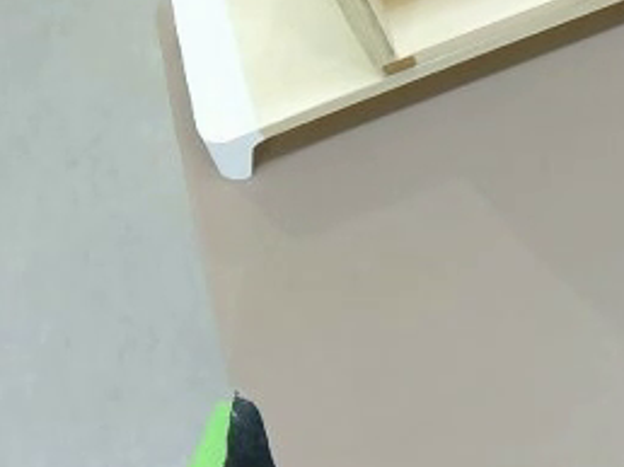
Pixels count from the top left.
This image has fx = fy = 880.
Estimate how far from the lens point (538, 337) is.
52.5 cm
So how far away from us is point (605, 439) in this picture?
49.4 cm
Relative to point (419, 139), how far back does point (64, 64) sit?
117.7 cm
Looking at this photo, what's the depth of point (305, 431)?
55.5 cm
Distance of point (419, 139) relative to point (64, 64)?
134.8 cm
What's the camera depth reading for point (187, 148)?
63.8 cm
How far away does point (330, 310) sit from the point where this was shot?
57.1 cm
